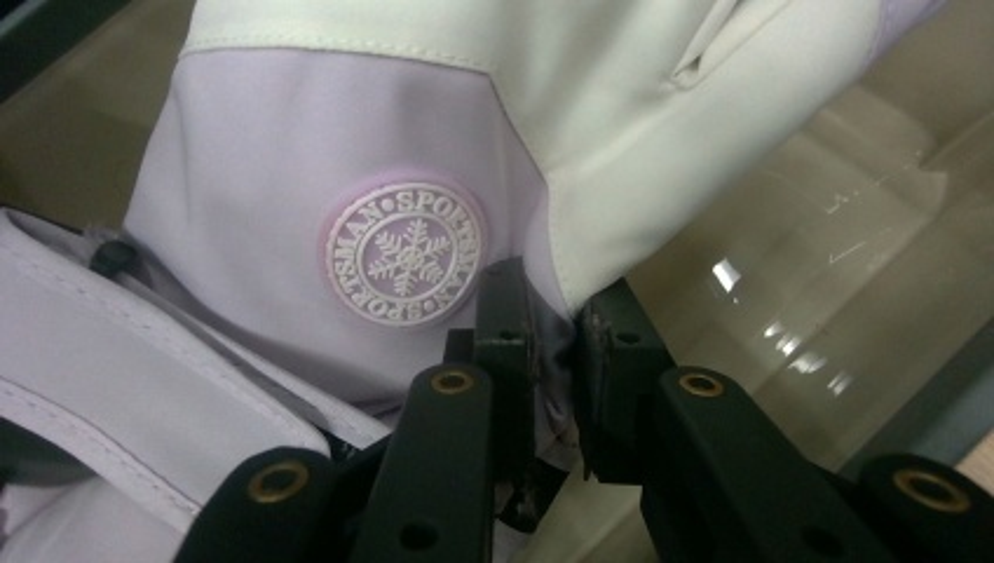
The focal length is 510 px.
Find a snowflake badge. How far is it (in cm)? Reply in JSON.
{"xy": [404, 240], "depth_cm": 8.2}
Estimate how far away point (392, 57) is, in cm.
7.4
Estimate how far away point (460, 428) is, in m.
0.06
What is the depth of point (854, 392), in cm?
14.0
